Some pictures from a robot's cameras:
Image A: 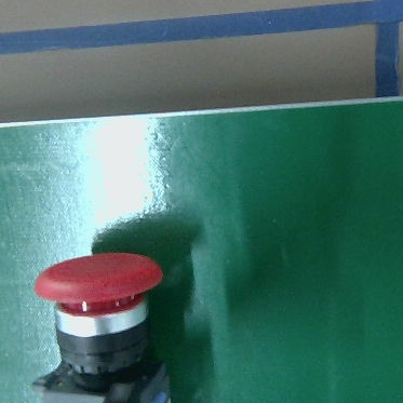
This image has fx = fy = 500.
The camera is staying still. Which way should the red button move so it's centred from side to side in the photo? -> right
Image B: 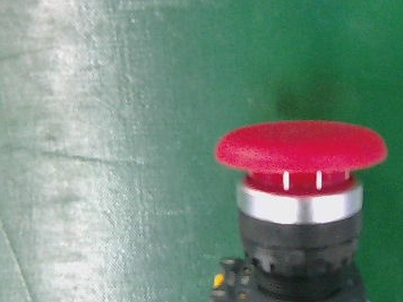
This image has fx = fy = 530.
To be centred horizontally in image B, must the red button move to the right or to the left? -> left
